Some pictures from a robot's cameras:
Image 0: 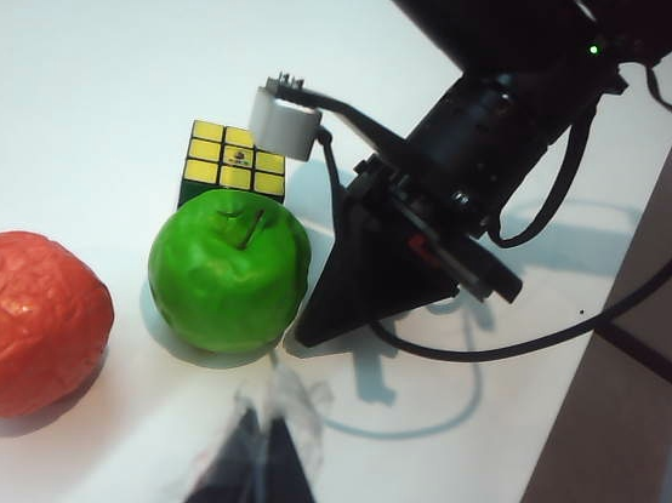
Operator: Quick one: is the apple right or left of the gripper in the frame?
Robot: left
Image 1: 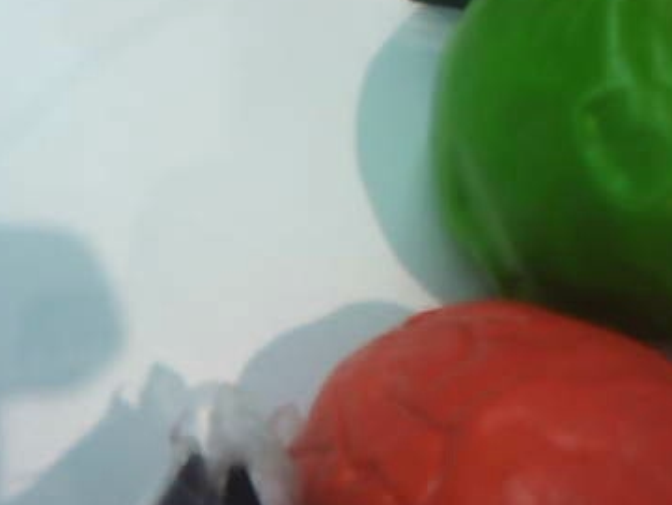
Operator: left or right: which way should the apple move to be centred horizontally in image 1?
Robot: left
